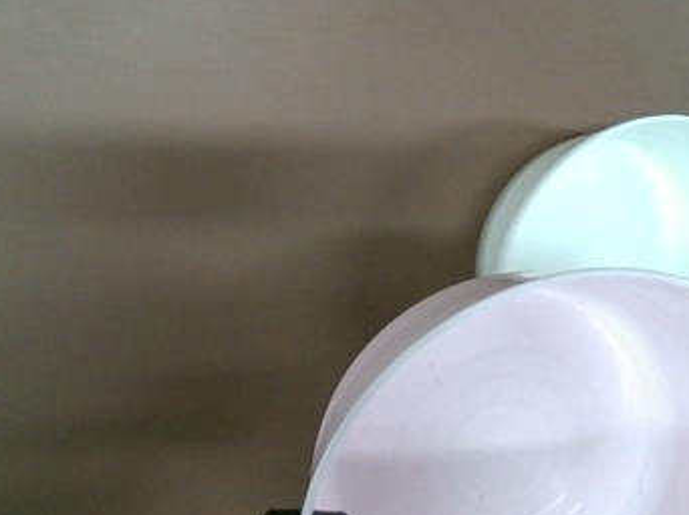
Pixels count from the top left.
The vector from the pink bowl at (589, 497) to the white bowl at (649, 214) has a length of 14.3 cm.
The z-distance from the camera to the pink bowl at (589, 497) is 20.8 cm.
By my estimate, the white bowl at (649, 214) is 31.0 cm from the camera.
